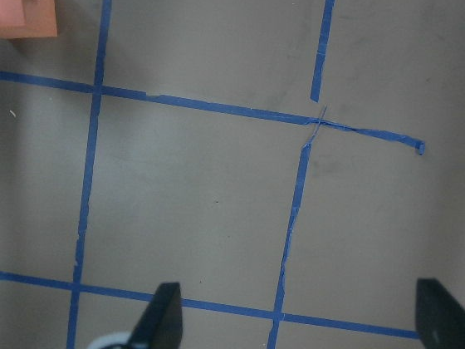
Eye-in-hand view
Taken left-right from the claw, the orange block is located 242 mm to the left.
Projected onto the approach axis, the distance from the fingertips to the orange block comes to 219 mm.
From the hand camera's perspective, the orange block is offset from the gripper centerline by 163 mm up.
